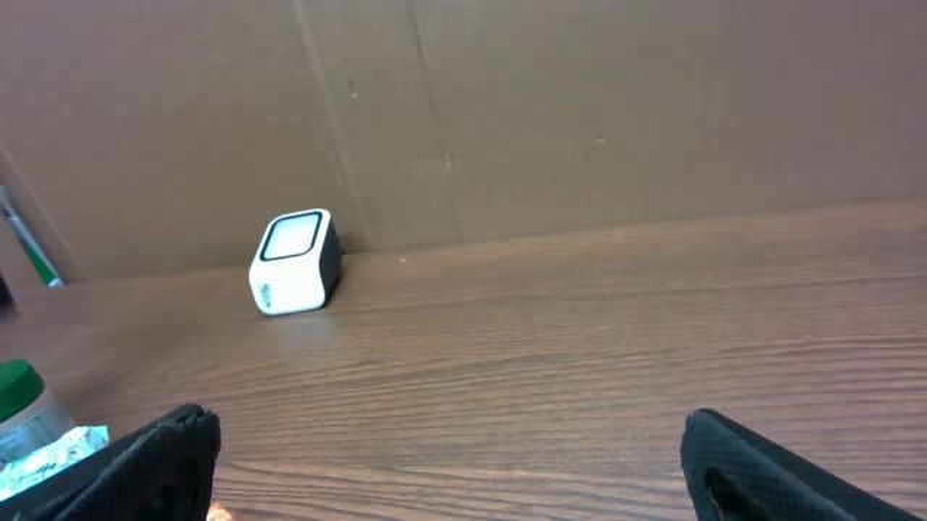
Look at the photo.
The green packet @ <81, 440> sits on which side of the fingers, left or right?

left

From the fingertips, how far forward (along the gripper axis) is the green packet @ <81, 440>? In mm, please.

205 millimeters

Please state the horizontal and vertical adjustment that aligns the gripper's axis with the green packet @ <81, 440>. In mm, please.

left: 304 millimeters / down: 217 millimeters

